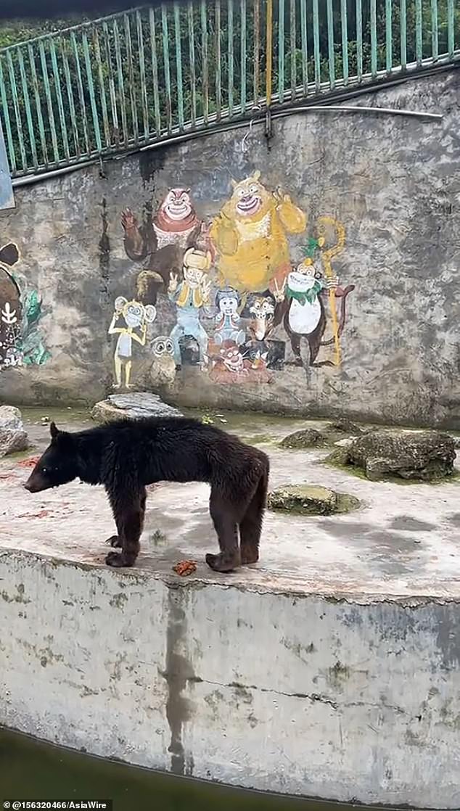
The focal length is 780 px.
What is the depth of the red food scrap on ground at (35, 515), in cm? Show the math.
Edges: (17, 518), (48, 511)
Actual span ≈ 24.1 cm
Span in the image = √((48 − 17)² + (518 − 511)²) = 32 px
Depth = focal length × actual span / span in the image = 780 × 24.1 / 32 = 587.4 cm
